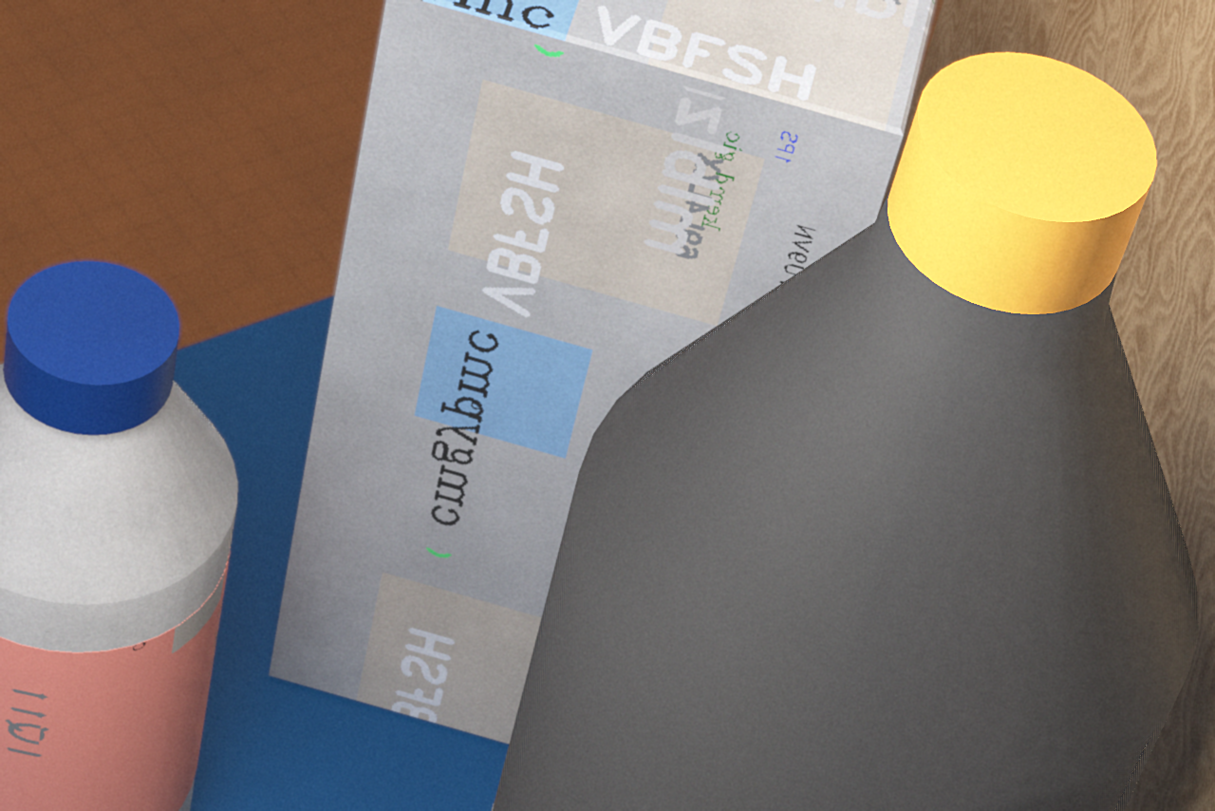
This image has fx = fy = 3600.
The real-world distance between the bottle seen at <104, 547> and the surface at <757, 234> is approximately 129 mm.
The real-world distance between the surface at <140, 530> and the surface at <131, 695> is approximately 40 mm.
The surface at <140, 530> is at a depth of 640 mm.
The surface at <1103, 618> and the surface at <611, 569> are 65 mm apart.
